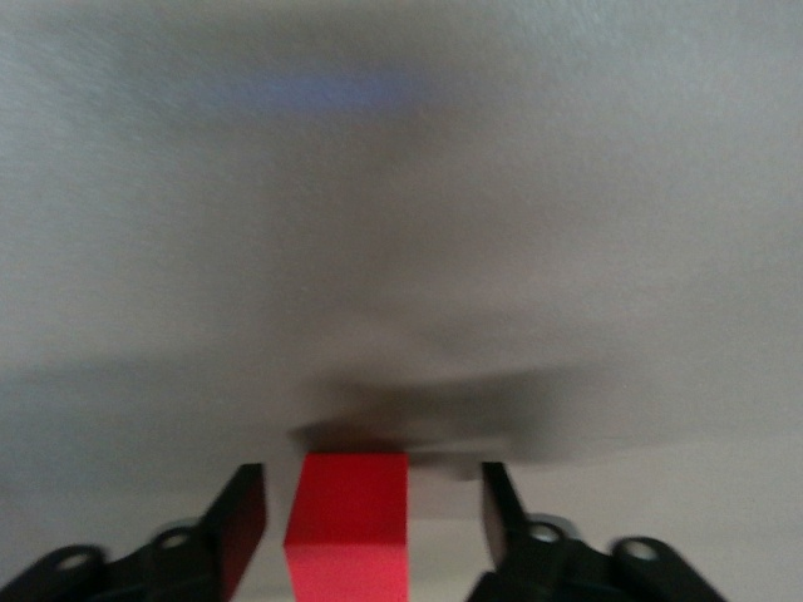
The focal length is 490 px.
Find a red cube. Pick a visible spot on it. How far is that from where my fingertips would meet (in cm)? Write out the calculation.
Where the fingertips would meet: at (372, 479), depth ≈ 16.4 cm
Red cube: at (349, 527), depth ≈ 14.0 cm
Ahead = object depth − fingertip depth = 14.0 − 16.4 = -2.4 cm
Right of the fingertips ≈ -0.5 cm
Down from the fingertips ≈ 0.5 cm
Total distance = √(ahead² + right² + down²) = √((-2.4)² + (-0.5)² + 0.5²) = 2.5 cm
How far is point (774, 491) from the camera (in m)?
0.16
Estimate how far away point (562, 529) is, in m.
0.11
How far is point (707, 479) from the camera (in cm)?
16.1
